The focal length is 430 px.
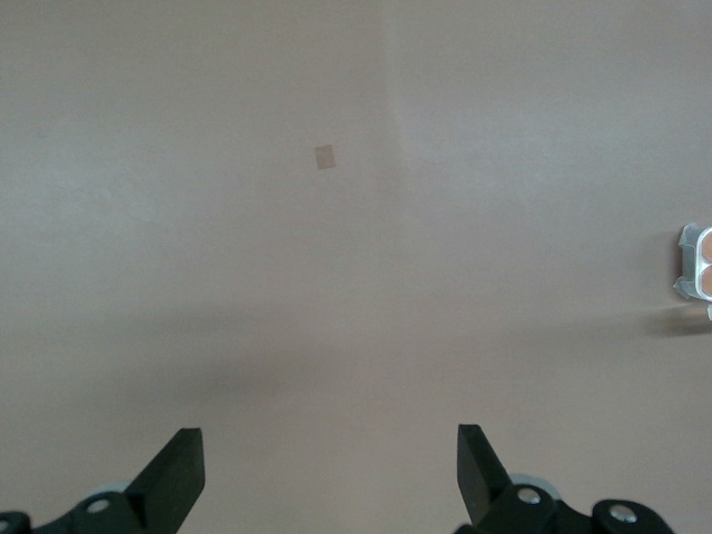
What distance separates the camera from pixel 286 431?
609mm

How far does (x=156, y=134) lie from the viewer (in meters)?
0.562

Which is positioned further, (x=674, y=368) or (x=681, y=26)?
(x=674, y=368)

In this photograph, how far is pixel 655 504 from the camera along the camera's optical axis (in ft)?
2.071

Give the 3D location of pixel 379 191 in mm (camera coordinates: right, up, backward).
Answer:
(27, 106, -575)

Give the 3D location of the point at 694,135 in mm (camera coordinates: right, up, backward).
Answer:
(449, 183, -573)

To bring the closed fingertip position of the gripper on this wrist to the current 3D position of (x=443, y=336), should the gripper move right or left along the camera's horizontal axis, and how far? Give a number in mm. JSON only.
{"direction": "right", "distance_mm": 127}

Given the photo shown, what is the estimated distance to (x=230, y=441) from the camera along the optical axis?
60.9 cm

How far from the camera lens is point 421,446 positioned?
615mm

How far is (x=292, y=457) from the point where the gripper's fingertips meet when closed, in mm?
501

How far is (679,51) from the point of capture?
1.839 feet

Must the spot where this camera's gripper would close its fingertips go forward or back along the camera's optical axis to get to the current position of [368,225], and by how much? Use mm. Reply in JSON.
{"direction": "forward", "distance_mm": 415}

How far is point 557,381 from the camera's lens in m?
0.608

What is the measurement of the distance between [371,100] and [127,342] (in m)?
0.465

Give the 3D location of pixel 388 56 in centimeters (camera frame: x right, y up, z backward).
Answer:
(3.8, 27.9, -55.6)

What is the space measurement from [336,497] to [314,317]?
268 millimetres

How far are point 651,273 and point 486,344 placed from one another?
0.249 metres

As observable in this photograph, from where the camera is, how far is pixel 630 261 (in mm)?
591

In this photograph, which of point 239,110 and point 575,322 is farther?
point 575,322

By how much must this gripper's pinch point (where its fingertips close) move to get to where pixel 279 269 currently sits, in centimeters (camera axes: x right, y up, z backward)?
(-9.7, 6.5, -42.0)

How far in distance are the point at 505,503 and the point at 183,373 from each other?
1.877 ft

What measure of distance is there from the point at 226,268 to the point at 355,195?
0.657 feet

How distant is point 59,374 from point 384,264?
0.477 meters

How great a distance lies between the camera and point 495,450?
0.618 meters
